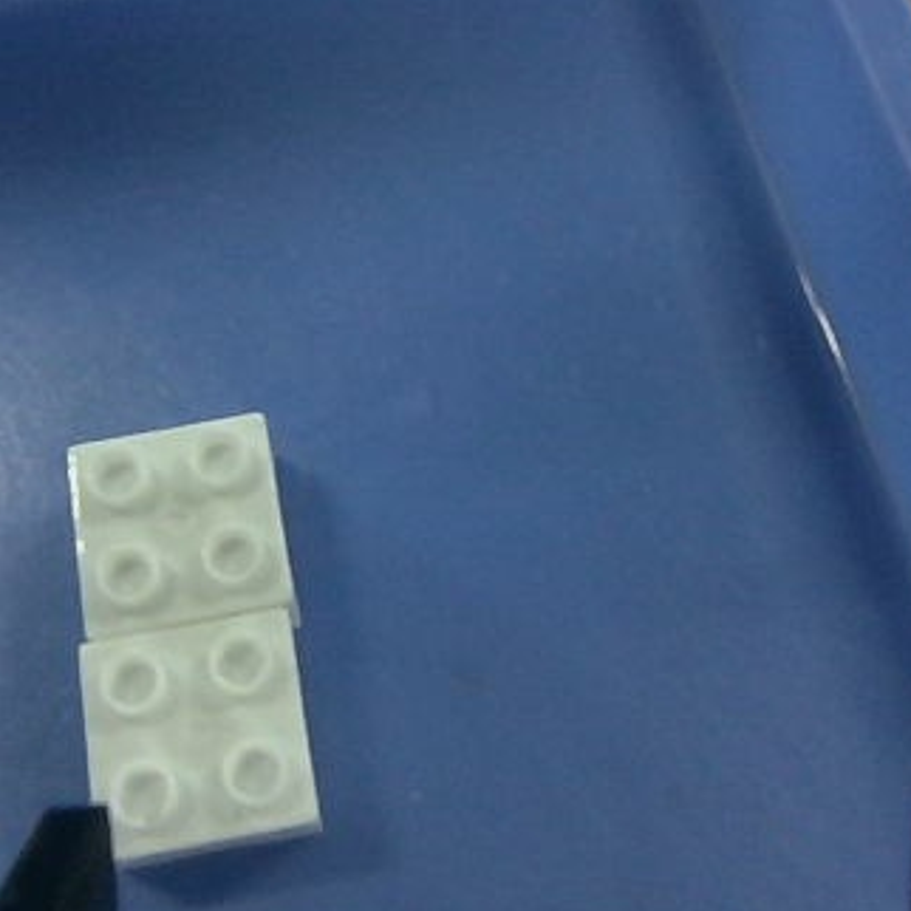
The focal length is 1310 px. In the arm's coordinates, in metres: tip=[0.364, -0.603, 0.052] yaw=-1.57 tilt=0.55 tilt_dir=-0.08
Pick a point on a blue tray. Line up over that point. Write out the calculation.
Blue tray: at (465, 108)
Where the gripper would land: (477, 872)
Error right in the picture ≈ 0.002 m
Error up in the picture ≈ 0.142 m
Picture right, in the arm's axes = (cos(yaw), sin(yaw)) = (cos(-1.57), sin(-1.57)) = (0.001, -1.000)
Picture up, in the arm's axes = (-sin(yaw), cos(yaw)) = (1.000, 0.001)
Move = error right × picture right + error up × picture up = 0.002 × (0.001, -1.000) + 0.142 × (1.000, 0.001) = (0.142, -0.002) m
Goal = tip + move = (0.364, -0.603) + (0.142, -0.002) = (0.506, -0.605) m
Length of the move = √(0.142² + (-0.002)²) = 0.142 m
Lined up before moving (within 0.02 m)? 0.142 ≥ 0.02, so no
